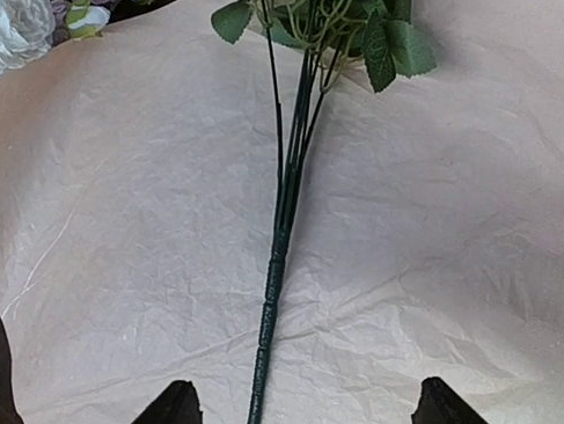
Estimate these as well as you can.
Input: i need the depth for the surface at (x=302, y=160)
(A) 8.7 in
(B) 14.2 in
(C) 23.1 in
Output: A
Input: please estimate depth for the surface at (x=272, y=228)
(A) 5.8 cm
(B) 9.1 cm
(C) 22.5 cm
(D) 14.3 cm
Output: C
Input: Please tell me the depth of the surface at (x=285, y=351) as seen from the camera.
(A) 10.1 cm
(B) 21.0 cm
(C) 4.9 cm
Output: B
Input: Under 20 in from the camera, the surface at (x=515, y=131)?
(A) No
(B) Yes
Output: B
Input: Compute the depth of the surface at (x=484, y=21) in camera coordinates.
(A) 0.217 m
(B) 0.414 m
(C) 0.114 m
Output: A
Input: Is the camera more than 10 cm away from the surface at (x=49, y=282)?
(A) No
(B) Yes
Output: B
